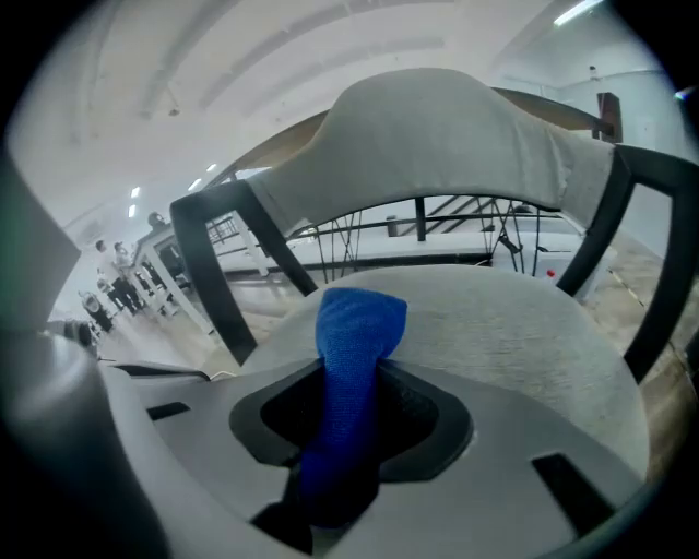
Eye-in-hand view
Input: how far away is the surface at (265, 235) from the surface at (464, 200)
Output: about 247.7 cm
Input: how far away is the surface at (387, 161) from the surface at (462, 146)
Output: about 13.5 cm
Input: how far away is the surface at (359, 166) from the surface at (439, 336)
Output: about 29.4 cm
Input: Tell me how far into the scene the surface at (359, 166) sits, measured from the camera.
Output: about 26.4 cm
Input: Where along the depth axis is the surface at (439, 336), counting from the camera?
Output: about 14.0 cm
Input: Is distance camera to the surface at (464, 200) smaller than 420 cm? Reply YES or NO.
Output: YES
